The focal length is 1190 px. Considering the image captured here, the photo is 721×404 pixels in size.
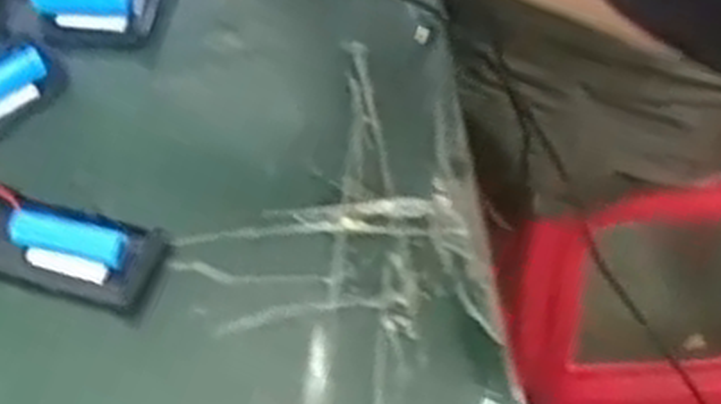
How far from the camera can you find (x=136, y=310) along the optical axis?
0.481 m

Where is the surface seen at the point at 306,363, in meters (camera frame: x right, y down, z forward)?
(-0.021, 0.062, 0.459)

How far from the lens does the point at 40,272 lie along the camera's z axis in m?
0.494

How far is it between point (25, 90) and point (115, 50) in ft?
0.147

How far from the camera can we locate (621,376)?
107.3 cm

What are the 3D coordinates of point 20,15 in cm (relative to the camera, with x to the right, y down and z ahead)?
(-16.2, -8.9, 57.1)

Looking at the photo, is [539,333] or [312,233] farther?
[539,333]

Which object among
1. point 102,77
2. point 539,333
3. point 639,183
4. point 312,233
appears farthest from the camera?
point 539,333

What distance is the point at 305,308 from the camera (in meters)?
0.473

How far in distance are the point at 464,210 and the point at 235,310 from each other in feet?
0.337

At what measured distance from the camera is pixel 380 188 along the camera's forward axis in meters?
0.506

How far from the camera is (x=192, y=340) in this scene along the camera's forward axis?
1.553 ft

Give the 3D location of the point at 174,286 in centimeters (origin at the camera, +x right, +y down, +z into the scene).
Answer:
(-7.6, 3.5, 48.8)

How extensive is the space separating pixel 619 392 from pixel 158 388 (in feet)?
2.272

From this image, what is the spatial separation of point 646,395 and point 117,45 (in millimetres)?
683

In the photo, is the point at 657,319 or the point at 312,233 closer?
the point at 312,233

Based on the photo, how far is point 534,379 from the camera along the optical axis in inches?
42.13

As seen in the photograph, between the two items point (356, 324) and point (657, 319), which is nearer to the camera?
point (356, 324)

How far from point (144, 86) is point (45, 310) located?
0.128 metres

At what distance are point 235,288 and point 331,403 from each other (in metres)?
0.069

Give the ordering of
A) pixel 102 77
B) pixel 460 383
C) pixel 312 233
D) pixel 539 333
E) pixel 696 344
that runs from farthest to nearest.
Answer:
pixel 696 344
pixel 539 333
pixel 102 77
pixel 312 233
pixel 460 383

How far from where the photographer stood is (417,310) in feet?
1.536

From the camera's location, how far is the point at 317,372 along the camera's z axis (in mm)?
454
